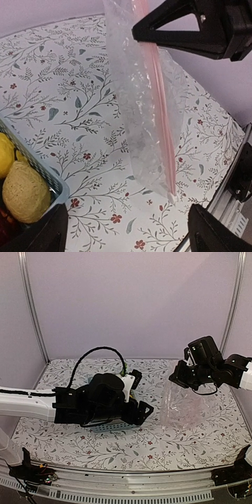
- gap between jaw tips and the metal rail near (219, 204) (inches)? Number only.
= 13.7
